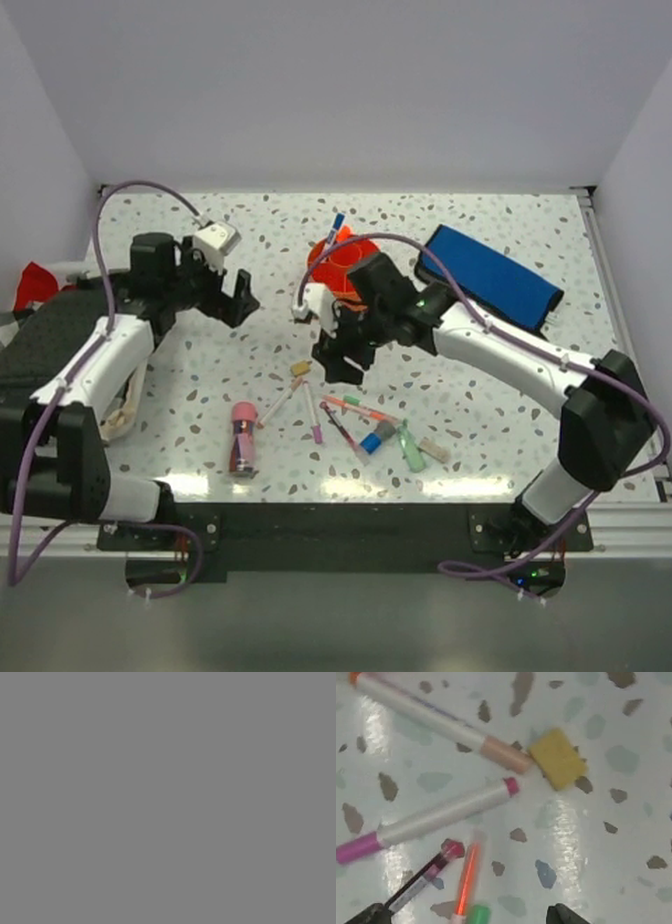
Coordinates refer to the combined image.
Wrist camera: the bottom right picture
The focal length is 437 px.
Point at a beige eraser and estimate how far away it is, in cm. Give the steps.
Pixel: (557, 766)
Endpoints: (541, 735), (574, 782)
Span in the image = sqrt((574 - 541)^2 + (782 - 735)^2) = 57 px
True span ≈ 3.4 cm
Distance from the camera = focal length * true span / span in the image = 437 * 3.4 / 57 = 26.1 cm
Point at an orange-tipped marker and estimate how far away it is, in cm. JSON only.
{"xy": [442, 721], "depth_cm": 26.6}
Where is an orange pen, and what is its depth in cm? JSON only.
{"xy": [463, 892], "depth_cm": 27.5}
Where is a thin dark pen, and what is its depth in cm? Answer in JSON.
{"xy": [425, 877], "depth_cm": 27.6}
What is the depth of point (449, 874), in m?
0.281
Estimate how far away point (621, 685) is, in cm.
26.3
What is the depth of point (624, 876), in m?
0.274
